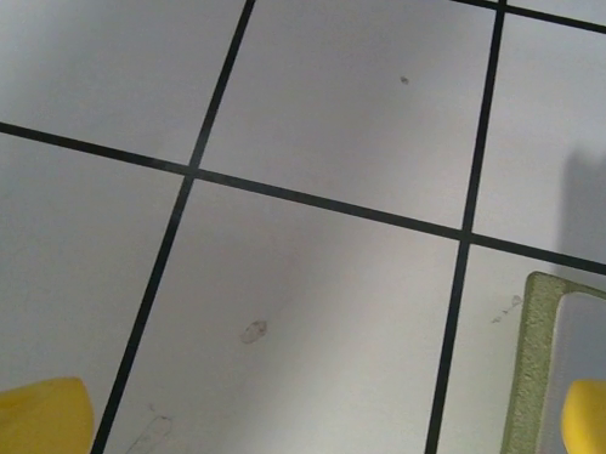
Q: What's the camera depth reading for the surface at (407, 312)? Give it in cm. Leave out the unit.
A: 15.9
Q: How much distance separates the camera from the surface at (457, 166)? Give it in cm. Leave out the unit.
A: 17.3
Q: please estimate depth for the surface at (205, 353)
Give it in cm. Leave out the unit.
A: 15.5
Q: Estimate the camera's range to the surface at (6, 0). Give it in cm. Leave out the unit.
A: 19.5
Q: Does the surface at (446, 350) or the surface at (117, 20) sit farther from the camera?
A: surface at (117, 20)
Q: Can you measure the surface at (407, 312) to the surface at (457, 166)? Give it in cm. Leave out the unit.
A: 5.7
Q: What's the z-distance of the surface at (537, 295) from the camera? Give it in cm. Leave out the unit.
A: 16.0
Q: How far off is the surface at (6, 0) from the surface at (117, 20)? Give it in cm. Leave out the unit.
A: 4.6
